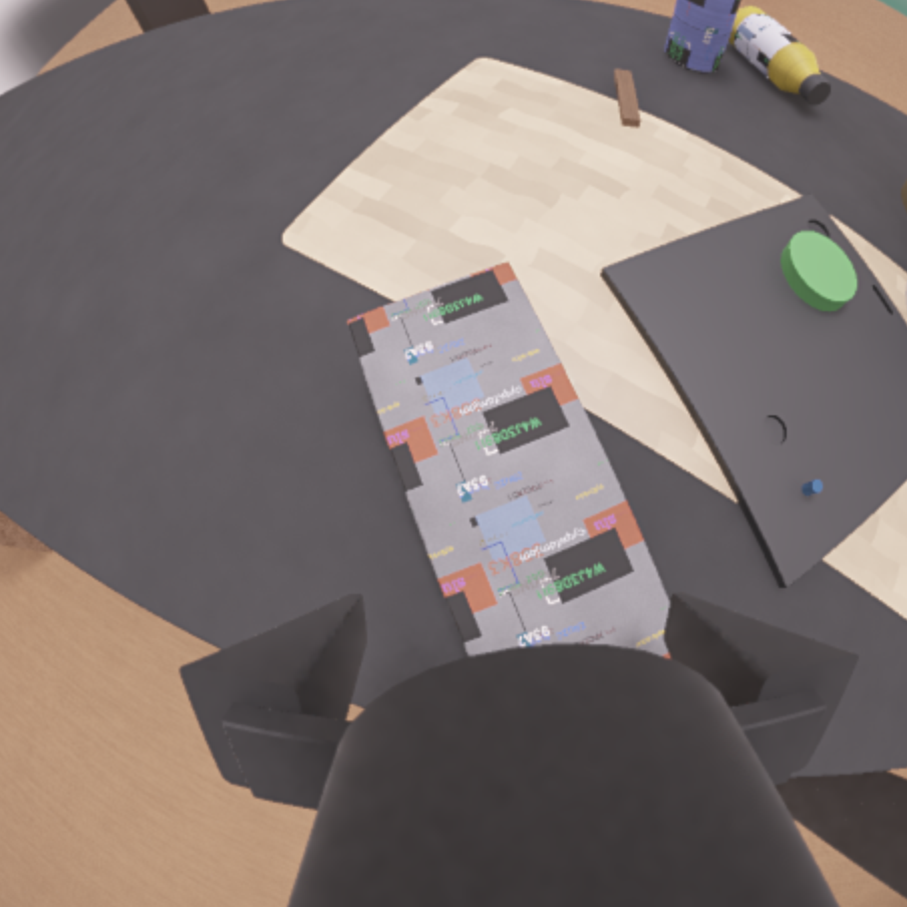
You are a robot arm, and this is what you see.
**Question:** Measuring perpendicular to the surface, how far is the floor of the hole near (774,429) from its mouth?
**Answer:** about 0.003 metres

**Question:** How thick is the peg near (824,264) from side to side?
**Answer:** about 0.052 metres

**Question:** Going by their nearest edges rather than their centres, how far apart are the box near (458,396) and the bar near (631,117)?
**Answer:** about 0.191 metres

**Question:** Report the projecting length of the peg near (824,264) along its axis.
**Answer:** about 0.013 metres

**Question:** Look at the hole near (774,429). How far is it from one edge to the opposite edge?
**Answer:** about 0.016 metres

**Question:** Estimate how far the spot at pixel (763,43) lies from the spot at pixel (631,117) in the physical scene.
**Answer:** about 0.196 metres

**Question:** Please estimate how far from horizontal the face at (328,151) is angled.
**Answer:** about 0 deg

